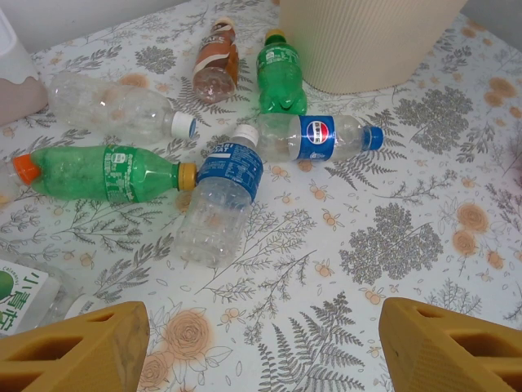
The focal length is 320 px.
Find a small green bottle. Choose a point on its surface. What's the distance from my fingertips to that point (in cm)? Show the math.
Where the fingertips would meet: at (264, 315), depth ≈ 9.3 cm
Small green bottle: at (279, 73), depth ≈ 40.6 cm
Forward = object depth - fingertip depth = 40.6 - 9.3 = 31.3 cm
Right of the fingertips ≈ 2.6 cm
Down from the fingertips ≈ -19.0 cm
Distance = sqrt(forward^2 + right^2 + down^2) = sqrt(31.3^2 + 2.6^2 + (-19.0)^2) = 36.7 cm
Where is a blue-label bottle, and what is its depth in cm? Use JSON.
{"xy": [224, 192], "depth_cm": 31.1}
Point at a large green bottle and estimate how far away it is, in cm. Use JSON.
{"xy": [106, 171], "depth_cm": 31.5}
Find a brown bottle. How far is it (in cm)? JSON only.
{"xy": [216, 65], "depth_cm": 39.2}
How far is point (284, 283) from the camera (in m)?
0.338
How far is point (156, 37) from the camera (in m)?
0.498
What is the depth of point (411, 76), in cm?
52.2
